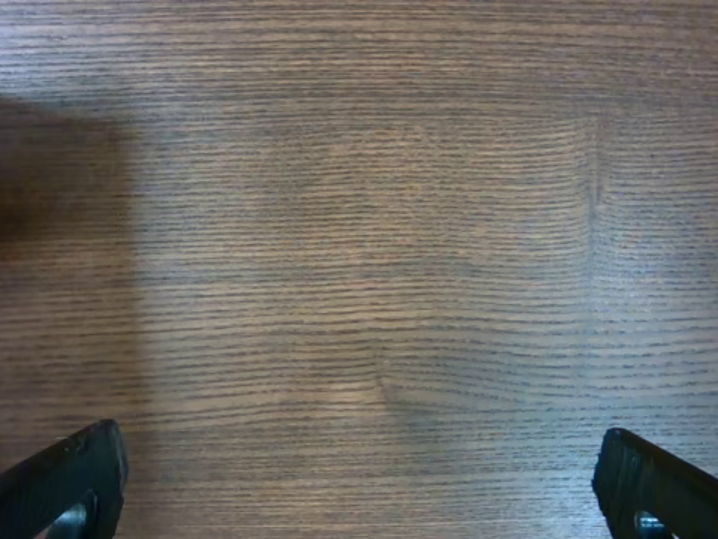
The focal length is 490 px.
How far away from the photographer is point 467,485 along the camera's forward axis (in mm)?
176

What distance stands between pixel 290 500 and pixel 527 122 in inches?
6.22

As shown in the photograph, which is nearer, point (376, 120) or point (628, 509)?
point (628, 509)

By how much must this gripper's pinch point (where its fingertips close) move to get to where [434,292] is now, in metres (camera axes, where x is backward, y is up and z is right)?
(-0.075, 0.026, 0.025)

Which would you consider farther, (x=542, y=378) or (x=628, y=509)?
(x=542, y=378)

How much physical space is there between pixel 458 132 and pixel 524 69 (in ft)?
0.10

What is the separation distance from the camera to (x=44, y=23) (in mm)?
161

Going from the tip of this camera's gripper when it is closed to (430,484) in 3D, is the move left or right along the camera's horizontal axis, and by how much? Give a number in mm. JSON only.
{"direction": "right", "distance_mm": 24}

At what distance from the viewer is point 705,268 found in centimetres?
17.2

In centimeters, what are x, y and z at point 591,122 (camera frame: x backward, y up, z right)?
(-16.7, 5.2, 8.1)

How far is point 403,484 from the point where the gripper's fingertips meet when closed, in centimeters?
9.2

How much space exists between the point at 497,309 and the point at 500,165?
0.05 metres

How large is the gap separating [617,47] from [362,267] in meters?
0.12

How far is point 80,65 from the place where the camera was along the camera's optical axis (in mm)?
162

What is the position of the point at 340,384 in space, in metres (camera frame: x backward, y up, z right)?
(-0.172, -0.040, -0.006)

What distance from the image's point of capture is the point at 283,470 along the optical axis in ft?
0.57

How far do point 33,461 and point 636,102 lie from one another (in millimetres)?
195

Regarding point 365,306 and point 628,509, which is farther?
point 365,306

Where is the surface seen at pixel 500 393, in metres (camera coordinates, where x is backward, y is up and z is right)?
(-0.173, -0.044, 0.051)

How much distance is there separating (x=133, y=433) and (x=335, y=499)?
0.07 metres

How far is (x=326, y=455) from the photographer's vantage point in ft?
0.57

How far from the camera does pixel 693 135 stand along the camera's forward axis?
0.17 m

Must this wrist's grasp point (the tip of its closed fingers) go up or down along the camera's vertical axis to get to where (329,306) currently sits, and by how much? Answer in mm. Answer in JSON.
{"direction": "up", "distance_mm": 22}

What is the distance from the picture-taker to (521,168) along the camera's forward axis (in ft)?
0.55

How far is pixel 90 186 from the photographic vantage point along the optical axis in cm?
16.5
